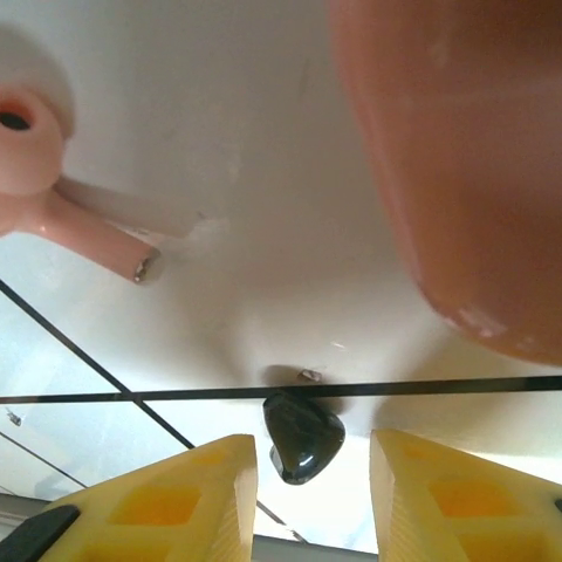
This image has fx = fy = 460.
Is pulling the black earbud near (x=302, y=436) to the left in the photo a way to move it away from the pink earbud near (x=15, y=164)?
no
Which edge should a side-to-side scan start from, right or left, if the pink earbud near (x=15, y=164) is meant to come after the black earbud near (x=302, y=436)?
right
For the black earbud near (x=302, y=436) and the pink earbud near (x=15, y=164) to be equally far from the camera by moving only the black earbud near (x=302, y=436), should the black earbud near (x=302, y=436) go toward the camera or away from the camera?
toward the camera
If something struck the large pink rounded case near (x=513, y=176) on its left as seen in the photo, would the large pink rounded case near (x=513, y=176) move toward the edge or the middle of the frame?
the edge
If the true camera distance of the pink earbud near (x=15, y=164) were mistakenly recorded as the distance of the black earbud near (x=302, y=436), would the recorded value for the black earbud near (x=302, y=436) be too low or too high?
too low
